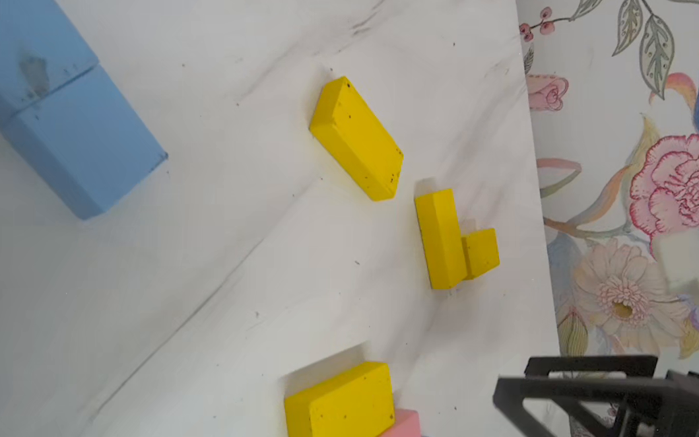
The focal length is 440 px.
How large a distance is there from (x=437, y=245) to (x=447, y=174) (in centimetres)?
7.1

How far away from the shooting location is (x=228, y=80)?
0.186 m

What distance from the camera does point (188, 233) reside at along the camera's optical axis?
16.1cm

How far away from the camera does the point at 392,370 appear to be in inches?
9.87

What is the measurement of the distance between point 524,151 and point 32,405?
1.645ft

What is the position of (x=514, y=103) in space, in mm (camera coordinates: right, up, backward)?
(183, 117, -505)

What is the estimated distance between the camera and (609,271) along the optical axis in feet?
1.877

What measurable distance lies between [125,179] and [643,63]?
615 millimetres

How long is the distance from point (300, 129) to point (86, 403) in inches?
5.51

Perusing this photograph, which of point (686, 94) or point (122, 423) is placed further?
point (686, 94)

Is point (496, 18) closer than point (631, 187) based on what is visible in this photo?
Yes

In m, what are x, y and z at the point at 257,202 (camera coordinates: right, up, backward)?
(-0.039, 0.005, -0.189)

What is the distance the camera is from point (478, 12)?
1.469 ft

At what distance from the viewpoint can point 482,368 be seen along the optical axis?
35.0 centimetres

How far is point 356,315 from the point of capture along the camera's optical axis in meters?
0.232

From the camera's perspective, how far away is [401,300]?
268 mm

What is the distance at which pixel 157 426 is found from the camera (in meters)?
0.141

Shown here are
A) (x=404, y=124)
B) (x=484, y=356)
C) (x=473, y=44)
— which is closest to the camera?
(x=404, y=124)

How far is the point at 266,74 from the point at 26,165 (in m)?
0.107

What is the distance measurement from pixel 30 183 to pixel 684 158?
62.7 cm

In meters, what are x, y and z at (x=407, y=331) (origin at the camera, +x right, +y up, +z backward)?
(0.035, -0.066, -0.269)

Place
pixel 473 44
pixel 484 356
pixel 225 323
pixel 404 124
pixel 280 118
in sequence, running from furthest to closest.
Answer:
pixel 473 44 > pixel 484 356 > pixel 404 124 > pixel 280 118 > pixel 225 323

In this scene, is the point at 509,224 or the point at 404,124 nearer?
the point at 404,124
